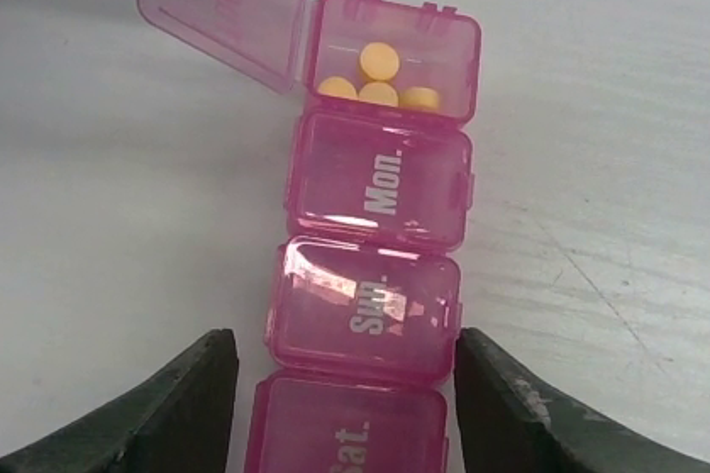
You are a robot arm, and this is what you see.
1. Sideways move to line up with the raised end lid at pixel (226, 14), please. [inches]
Left by 0.9 in.
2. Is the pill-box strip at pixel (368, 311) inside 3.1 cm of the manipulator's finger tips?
Yes.
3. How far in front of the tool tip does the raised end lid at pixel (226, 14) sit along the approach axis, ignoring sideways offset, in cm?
4.1 cm.
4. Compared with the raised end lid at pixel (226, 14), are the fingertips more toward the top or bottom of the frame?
Bottom.
